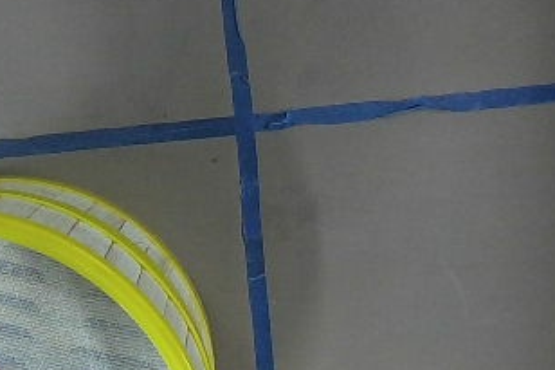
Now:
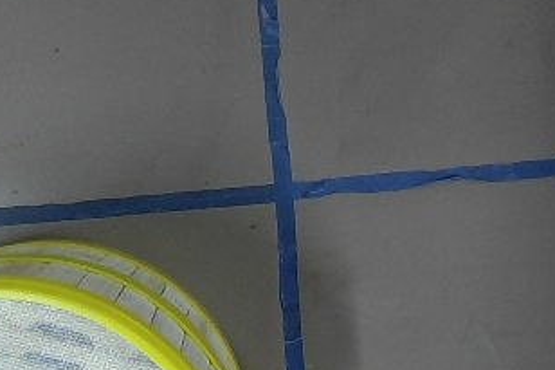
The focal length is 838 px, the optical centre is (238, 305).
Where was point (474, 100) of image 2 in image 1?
[439, 26]
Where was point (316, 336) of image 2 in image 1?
[279, 272]
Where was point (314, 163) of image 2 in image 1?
[275, 94]
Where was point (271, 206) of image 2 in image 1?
[231, 139]
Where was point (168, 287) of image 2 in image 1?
[126, 223]
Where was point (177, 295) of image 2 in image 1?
[136, 231]
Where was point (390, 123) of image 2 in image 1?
[352, 51]
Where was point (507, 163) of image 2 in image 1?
[472, 92]
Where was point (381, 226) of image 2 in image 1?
[344, 158]
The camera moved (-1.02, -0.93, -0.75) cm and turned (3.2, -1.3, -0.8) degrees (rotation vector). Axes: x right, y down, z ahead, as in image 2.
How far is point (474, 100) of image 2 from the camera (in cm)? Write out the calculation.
Match in image 1: (439, 26)
Lens distortion: small
With the camera's turn undone = (439, 26) rotated by (-3.2, 1.3, 0.8) degrees = (459, 79)
Parallax in y = 79 - 100 = -21 px
Pixels from centre = 79 - 305 = -226 px
Depth = (focal length * move down - pixels from centre * move ahead) / parallax = (838 * (-0.93) - (-226) * (-0.75)) / (-21) = (-779.34 - 169.5) / (-21) = -948.84 / (-21) = 45.2 cm
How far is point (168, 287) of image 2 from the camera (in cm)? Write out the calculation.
Match in image 1: (126, 223)
Lens distortion: small
With the camera's turn undone = (126, 223) rotated by (-3.2, 1.3, 0.8) degrees = (147, 269)
Parallax in x = 147 - 168 = -21 px
Pixels from centre = 147 - 238 = -91 px
Depth = (focal length * move right - pixels from centre * move ahead) / parallax = (838 * (-1.02) - (-91) * (-0.75)) / (-21) = (-854.76 - 68.25) / (-21) = -923.01 / (-21) = 44.0 cm
